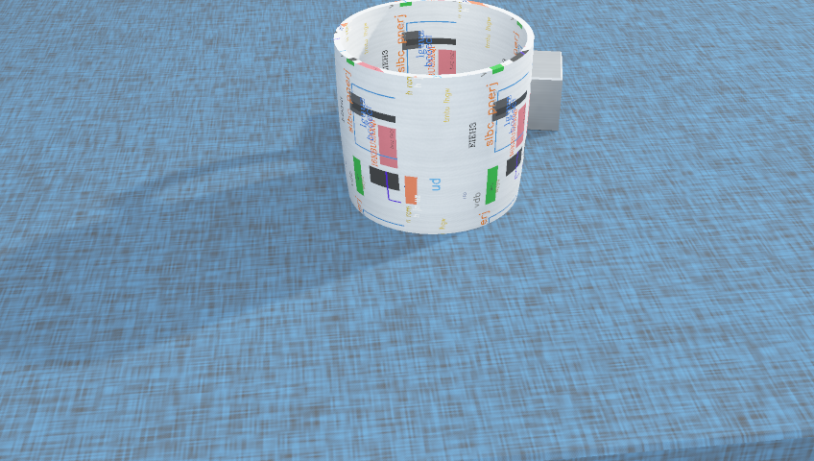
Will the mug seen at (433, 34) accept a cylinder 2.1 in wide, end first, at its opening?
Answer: yep
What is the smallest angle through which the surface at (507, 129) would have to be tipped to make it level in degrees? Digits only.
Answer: 89
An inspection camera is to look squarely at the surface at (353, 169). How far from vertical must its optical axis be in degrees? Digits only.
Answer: 86
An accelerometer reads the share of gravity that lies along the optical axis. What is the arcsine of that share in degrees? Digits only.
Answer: 34
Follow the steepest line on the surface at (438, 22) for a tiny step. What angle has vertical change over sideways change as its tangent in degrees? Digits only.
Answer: 90
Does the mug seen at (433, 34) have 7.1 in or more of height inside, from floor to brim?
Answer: nope
